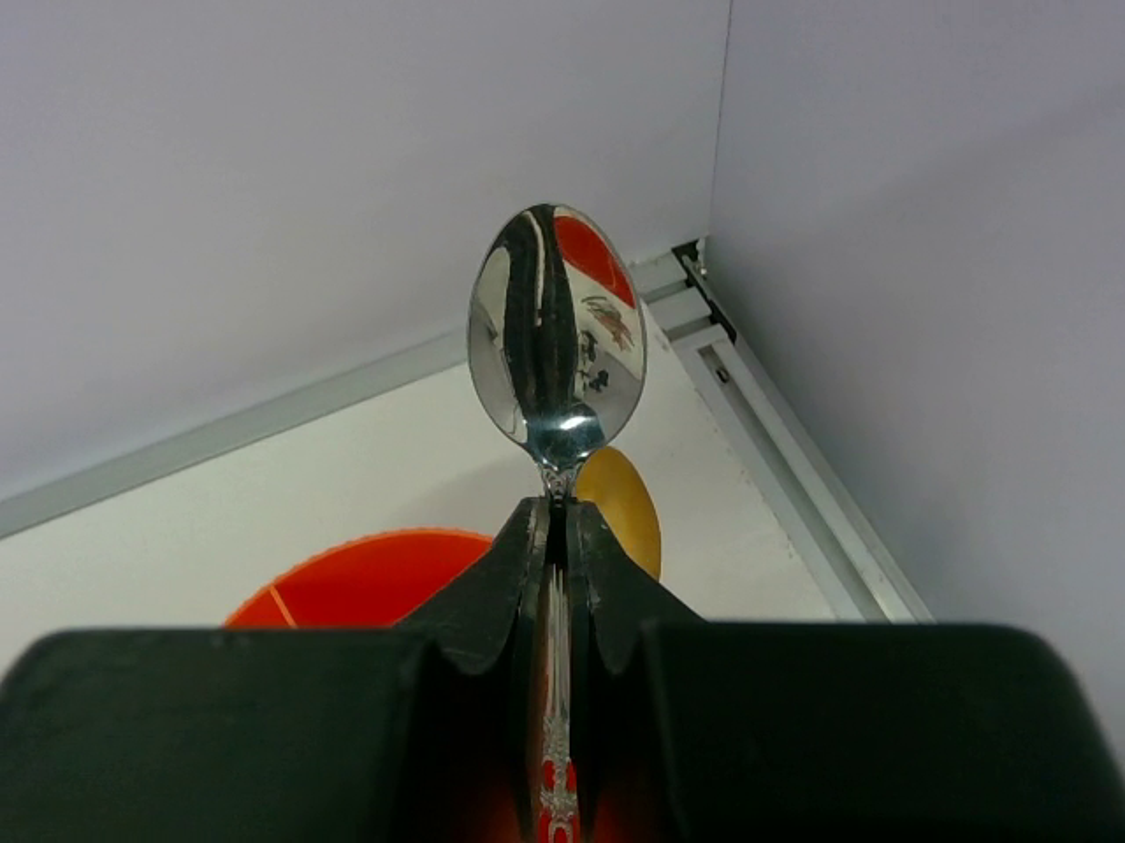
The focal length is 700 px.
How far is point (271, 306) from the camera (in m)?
0.328
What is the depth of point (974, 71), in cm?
19.3
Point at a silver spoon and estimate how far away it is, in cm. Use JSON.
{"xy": [556, 320], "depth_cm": 12.3}
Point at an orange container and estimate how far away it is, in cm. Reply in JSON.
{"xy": [370, 580], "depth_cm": 21.6}
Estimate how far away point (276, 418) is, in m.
0.363
